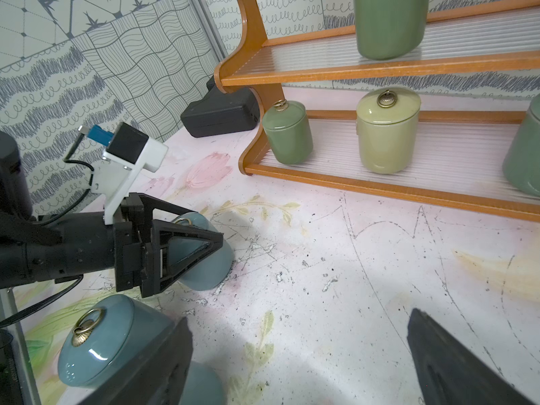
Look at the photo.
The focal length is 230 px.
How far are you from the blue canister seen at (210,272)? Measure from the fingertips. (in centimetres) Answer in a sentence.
The blue canister seen at (210,272) is located 23.1 centimetres from the end effector's fingertips.

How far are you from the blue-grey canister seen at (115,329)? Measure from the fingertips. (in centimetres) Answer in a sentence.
The blue-grey canister seen at (115,329) is located 22.9 centimetres from the end effector's fingertips.

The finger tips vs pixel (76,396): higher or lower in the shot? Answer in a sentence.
In the shot, the finger tips appear higher than pixel (76,396).

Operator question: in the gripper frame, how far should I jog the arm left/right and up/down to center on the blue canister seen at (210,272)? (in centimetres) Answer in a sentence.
It's 11.5 centimetres to the left and 12.2 centimetres down in the gripper's frame.

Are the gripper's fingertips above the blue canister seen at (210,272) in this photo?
No.

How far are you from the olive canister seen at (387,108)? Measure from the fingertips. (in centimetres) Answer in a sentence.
The olive canister seen at (387,108) is located 26.5 centimetres from the end effector's fingertips.

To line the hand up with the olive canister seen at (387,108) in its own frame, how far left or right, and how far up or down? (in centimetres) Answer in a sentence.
It's 10.9 centimetres to the right and 5.5 centimetres up in the gripper's frame.

